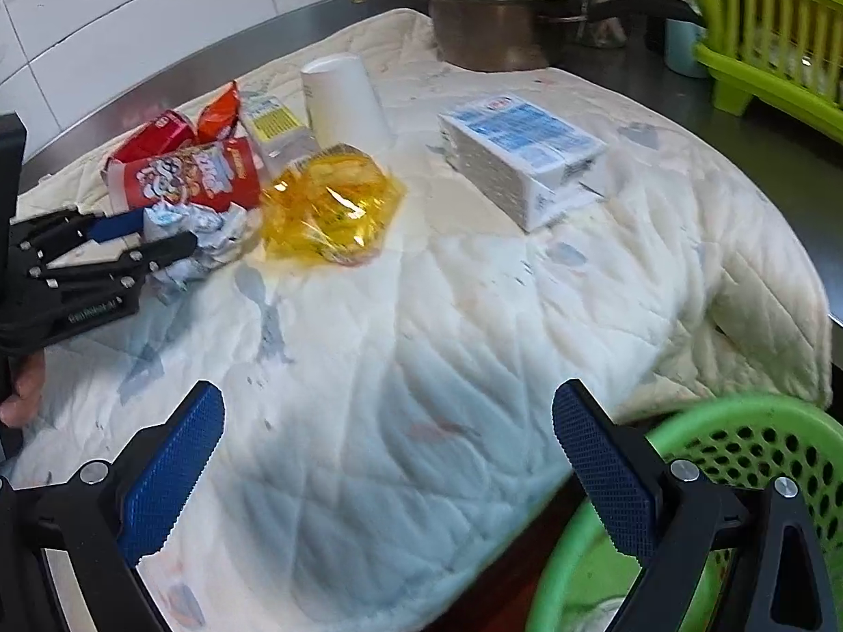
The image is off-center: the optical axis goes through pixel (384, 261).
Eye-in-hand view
How is the yellow wrapper positioned relative to the camera? Give its x, y, z in centimetres, where the axes are x right, y down, z forward.
Answer: (-3.1, -3.5, 24.4)
Could you estimate the x, y, z coordinates of the white cup relative to the camera? I'd like them in centimetres, and the axes are x right, y down, z forward.
Answer: (-3.2, -13.1, 31.0)
